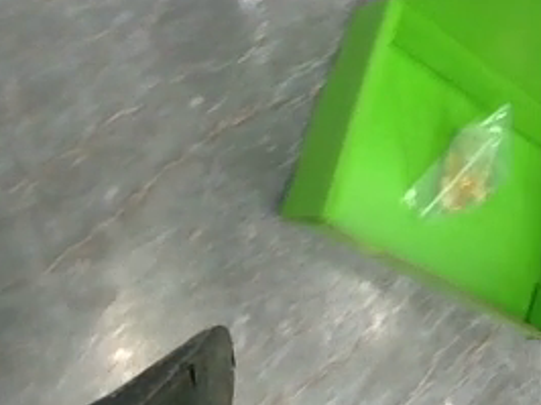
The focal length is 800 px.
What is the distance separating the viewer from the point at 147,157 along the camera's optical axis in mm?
247

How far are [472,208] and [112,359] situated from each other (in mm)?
147

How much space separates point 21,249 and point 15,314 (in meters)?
0.018

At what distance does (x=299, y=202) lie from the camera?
0.852ft

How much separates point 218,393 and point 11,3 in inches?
5.55

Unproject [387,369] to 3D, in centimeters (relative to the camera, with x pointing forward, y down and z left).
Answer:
(28.5, 6.1, -4.3)

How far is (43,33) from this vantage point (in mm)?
235

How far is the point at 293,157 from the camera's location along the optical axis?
271mm

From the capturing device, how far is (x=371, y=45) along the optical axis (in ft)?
0.852

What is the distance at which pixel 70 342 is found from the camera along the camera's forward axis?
0.768 ft

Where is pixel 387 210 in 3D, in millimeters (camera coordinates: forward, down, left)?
(286, 3, -43)

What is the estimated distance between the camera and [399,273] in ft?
0.952

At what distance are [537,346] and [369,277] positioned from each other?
9.3cm

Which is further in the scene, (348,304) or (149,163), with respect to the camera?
(348,304)

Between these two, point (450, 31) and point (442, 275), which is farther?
point (442, 275)

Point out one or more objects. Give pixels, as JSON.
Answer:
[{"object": "small clear bag", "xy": [464, 167]}]

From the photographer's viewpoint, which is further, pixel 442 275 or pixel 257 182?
pixel 442 275

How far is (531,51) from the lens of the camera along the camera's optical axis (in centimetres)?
26.0
